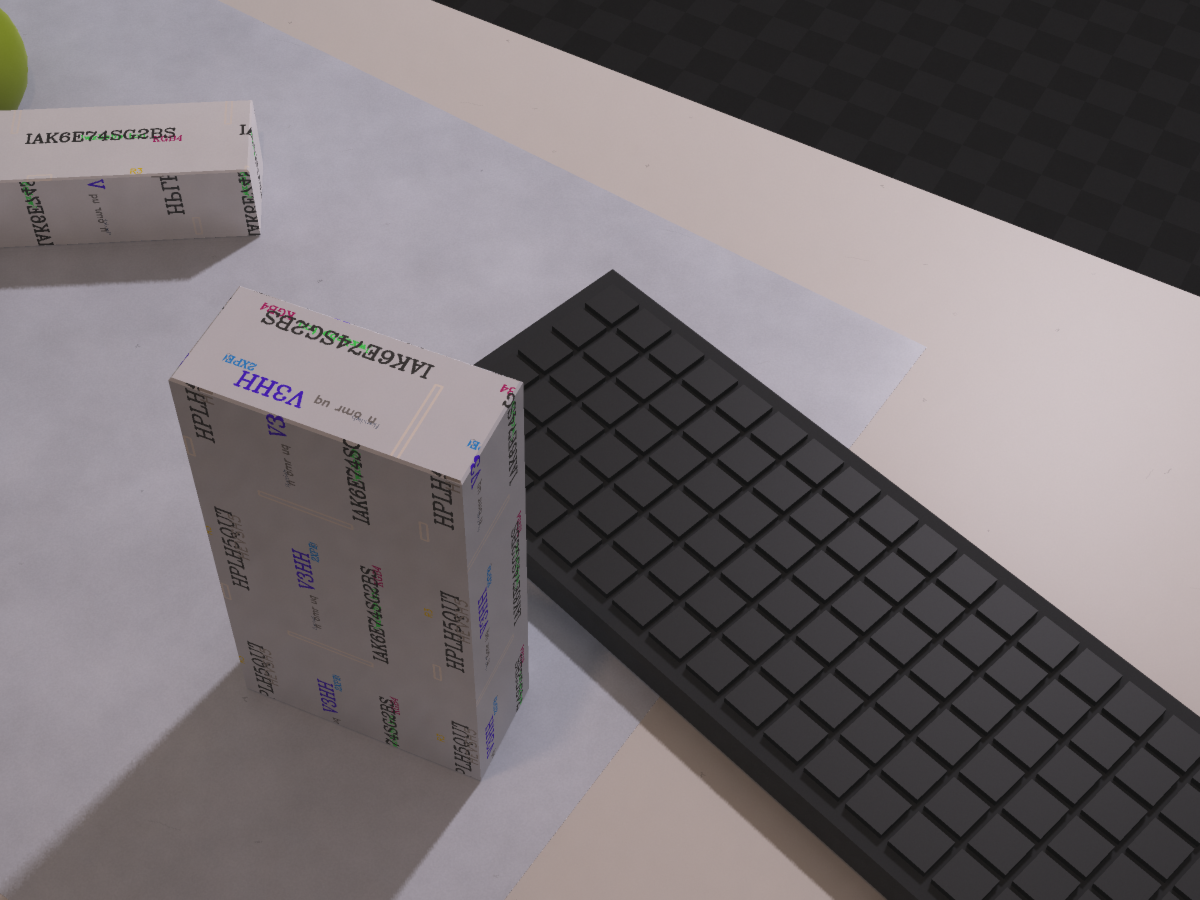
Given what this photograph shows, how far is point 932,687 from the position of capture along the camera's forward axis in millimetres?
648

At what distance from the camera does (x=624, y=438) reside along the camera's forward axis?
717mm

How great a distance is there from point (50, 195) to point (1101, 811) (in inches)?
19.34

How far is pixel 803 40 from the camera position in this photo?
212.9 cm

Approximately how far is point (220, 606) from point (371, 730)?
0.272ft

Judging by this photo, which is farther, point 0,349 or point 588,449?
point 0,349

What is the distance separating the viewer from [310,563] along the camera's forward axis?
572 millimetres

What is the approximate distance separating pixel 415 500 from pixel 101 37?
46.4 centimetres

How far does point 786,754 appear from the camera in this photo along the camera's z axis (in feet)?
2.074

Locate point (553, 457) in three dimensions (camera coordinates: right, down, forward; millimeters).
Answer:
(-18, 3, 709)

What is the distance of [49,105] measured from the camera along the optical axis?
854mm

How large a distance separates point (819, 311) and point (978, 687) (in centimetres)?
20.1

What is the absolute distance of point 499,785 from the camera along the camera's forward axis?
64.0cm

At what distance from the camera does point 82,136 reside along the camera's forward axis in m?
0.783

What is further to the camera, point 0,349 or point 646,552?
point 0,349

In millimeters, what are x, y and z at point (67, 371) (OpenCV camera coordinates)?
(-221, -33, 753)

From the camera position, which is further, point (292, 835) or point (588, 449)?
point (588, 449)

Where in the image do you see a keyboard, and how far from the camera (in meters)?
[838, 627], 0.663 meters
